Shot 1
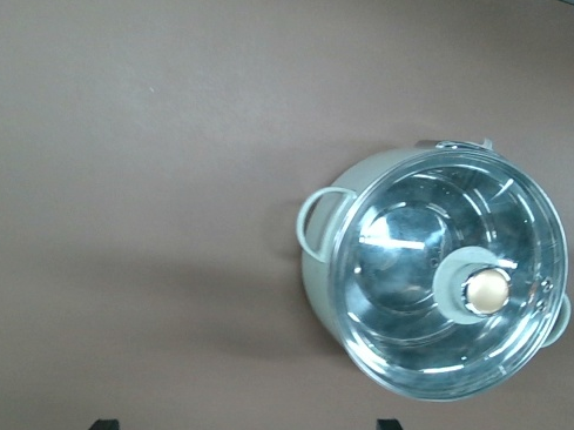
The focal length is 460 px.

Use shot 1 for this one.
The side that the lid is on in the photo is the right.
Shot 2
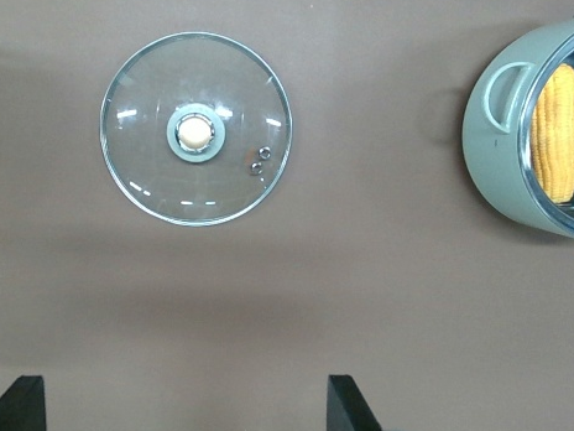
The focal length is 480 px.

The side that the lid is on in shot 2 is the left.
